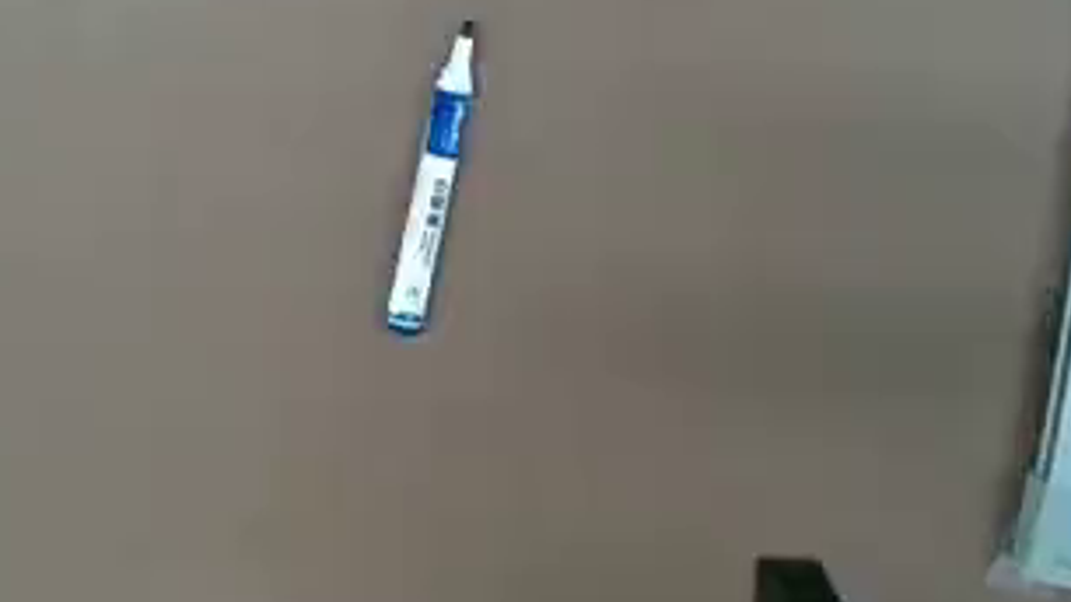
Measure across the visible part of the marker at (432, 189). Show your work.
Actual size ~ 13.6 cm
Edge pixels: (403, 334), (467, 22)
Size in pixels = sqrt((467 - 403)**2 + (334 - 22)**2) = 318 px
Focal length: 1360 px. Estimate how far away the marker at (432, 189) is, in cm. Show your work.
Depth = focal length * actual size / size in pixels = 1360 * 13.6 / 318 = 58.2 cm
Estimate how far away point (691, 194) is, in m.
0.585
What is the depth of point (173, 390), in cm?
60.3
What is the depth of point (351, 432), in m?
0.602
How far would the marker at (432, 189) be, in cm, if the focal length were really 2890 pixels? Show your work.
Depth = focal length * actual size / size in pixels = 2890 * 13.6 / 318 = 123.6 cm
